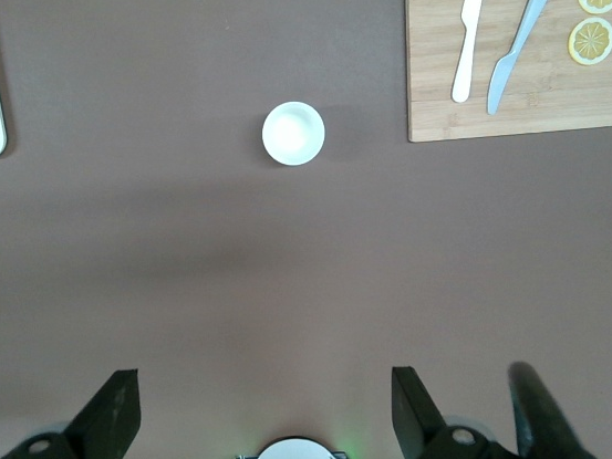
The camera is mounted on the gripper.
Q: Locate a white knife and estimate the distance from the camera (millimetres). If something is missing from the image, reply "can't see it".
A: x=472, y=31, 562 mm
